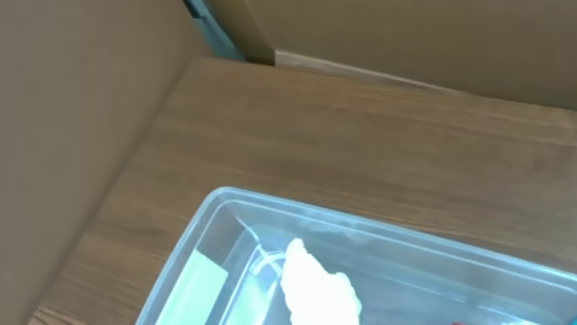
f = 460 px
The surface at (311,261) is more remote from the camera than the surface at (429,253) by 6.1 centimeters.
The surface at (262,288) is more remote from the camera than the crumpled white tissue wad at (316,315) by 8.0 centimeters.
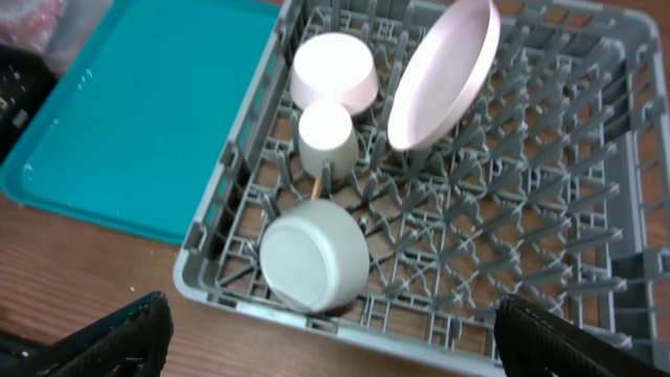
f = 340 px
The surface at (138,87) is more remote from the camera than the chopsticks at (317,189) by 9.9 centimeters.
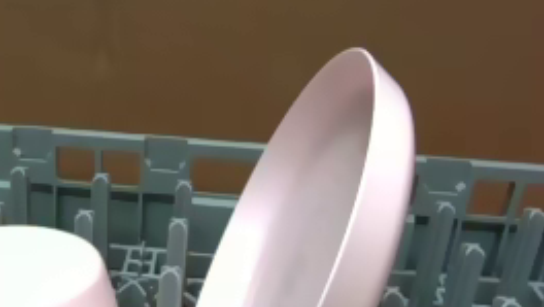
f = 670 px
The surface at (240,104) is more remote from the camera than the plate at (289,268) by 26.8 centimeters.
